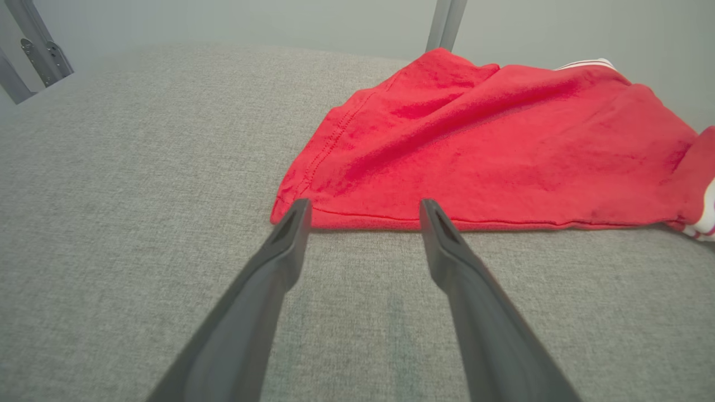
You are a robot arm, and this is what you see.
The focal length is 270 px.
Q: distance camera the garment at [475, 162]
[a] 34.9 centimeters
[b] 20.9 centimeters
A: b
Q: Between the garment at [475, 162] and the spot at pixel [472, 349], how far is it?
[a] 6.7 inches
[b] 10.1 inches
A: a
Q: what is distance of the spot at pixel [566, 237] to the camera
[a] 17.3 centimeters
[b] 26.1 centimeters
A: a
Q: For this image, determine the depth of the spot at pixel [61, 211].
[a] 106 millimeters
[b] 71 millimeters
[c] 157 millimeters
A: c
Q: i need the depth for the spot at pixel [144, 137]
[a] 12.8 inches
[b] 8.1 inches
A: b
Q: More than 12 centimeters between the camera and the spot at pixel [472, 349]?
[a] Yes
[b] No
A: b
